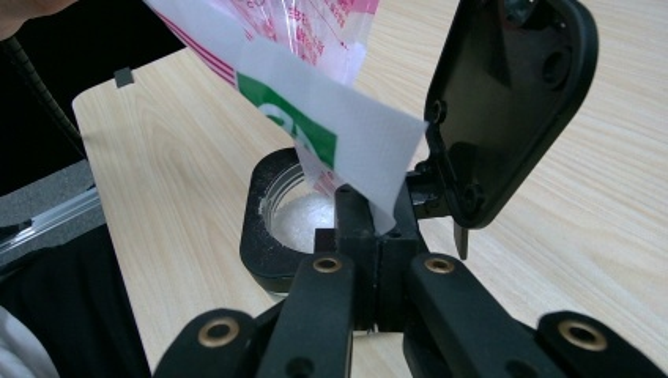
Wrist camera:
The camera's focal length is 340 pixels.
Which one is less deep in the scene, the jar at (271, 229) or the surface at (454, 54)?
the surface at (454, 54)
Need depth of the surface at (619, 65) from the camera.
0.314 metres
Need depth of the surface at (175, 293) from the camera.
0.224 metres
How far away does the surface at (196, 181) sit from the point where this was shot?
0.291 metres
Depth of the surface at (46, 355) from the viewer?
0.297 metres
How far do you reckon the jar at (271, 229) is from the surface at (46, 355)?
0.292 metres
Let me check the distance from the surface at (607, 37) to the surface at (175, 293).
0.461 metres
